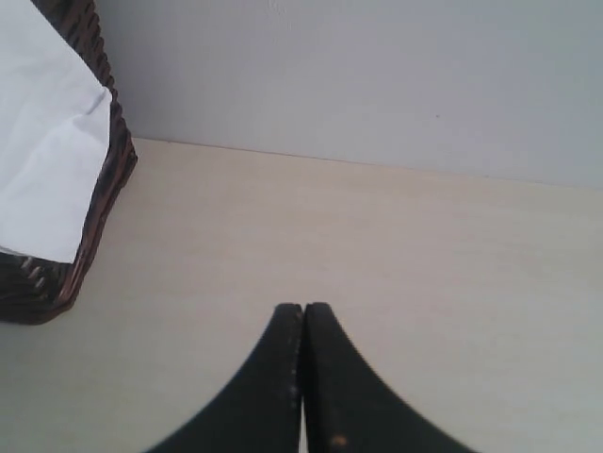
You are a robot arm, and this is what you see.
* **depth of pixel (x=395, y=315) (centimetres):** 43
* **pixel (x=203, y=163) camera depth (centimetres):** 54
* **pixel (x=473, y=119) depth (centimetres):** 50
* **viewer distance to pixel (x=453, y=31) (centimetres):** 42
